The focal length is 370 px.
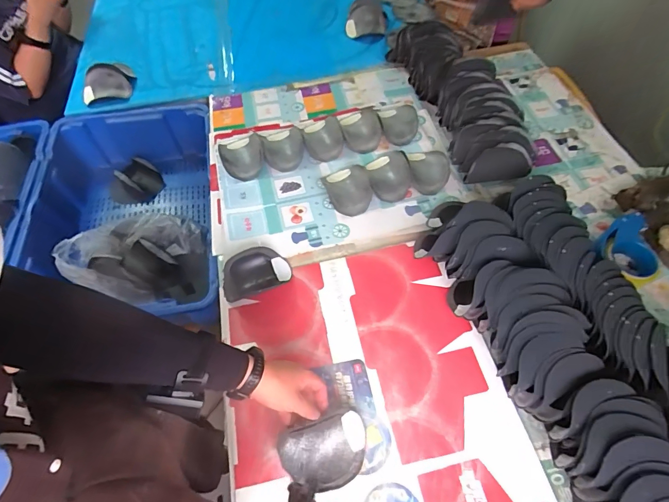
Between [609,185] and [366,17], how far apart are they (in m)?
0.92

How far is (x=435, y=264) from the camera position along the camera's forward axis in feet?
2.46

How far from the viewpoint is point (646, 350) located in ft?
1.94

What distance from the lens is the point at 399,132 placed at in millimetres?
1002

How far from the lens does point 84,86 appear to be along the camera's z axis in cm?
114.5

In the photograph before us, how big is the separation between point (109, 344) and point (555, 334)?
2.053ft

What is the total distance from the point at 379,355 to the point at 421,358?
0.249 ft

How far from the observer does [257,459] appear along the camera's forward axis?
58.9 cm

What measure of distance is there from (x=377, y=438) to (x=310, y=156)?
2.163 ft

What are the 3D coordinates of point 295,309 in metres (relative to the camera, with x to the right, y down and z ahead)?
(-0.076, 0.113, 0.722)

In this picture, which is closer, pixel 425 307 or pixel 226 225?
pixel 425 307

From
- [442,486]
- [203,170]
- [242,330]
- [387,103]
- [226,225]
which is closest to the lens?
[442,486]

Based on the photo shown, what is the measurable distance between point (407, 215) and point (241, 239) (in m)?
0.38

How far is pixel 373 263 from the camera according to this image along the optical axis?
770 mm

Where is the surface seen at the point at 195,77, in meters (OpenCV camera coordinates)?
(-0.449, -0.561, 1.205)

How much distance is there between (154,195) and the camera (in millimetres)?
1121

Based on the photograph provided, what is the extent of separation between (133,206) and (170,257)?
0.34 metres

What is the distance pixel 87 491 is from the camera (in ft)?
1.06

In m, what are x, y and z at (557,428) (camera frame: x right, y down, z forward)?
(0.349, 0.277, 0.583)

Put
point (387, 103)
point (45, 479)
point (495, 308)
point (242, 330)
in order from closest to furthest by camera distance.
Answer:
1. point (45, 479)
2. point (495, 308)
3. point (242, 330)
4. point (387, 103)

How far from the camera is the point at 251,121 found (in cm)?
105.5

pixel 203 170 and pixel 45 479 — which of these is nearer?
pixel 45 479
